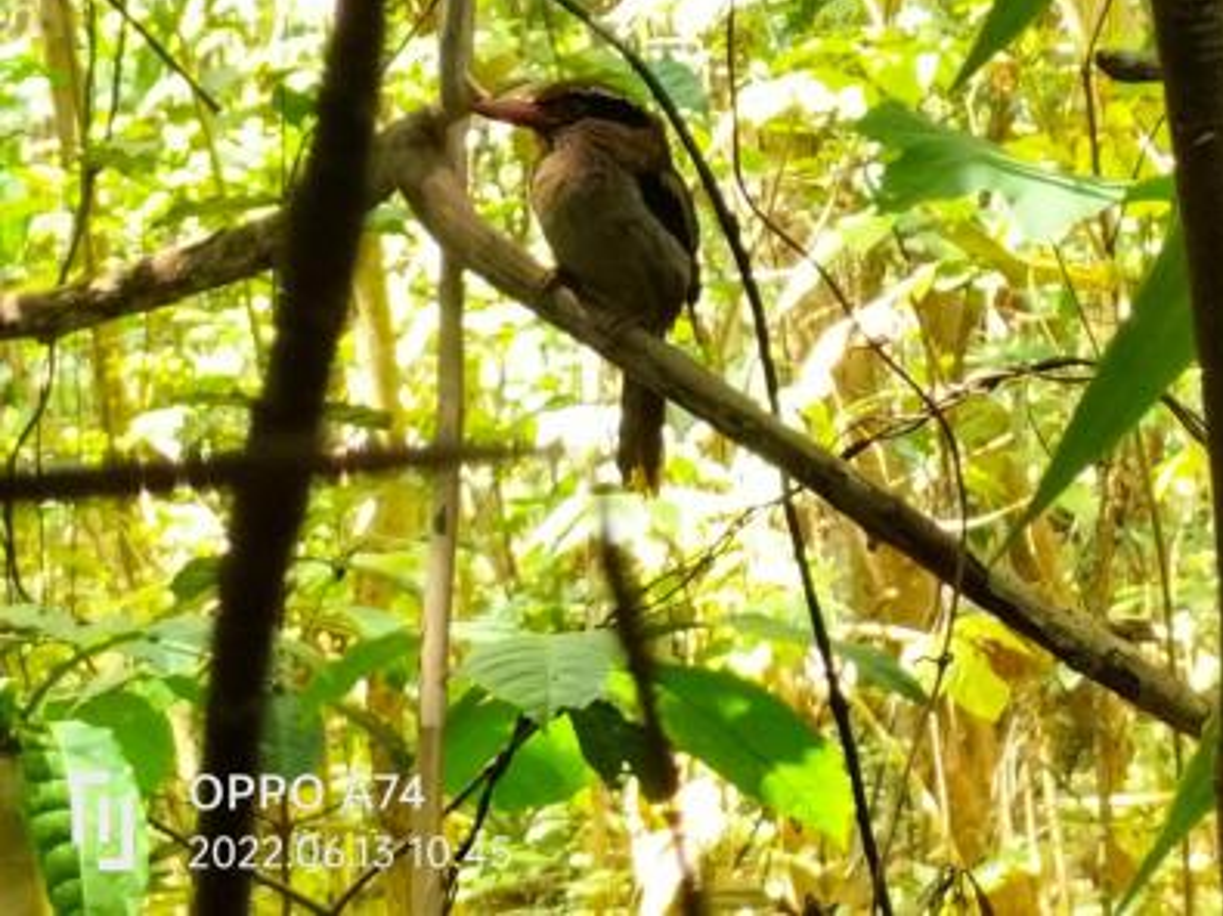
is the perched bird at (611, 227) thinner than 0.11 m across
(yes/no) yes
